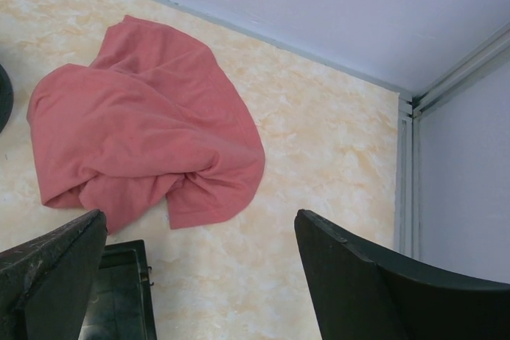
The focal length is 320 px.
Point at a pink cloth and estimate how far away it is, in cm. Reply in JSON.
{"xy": [144, 134], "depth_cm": 37.2}
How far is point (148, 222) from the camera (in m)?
0.391
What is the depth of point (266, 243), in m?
0.410
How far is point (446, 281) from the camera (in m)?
0.065
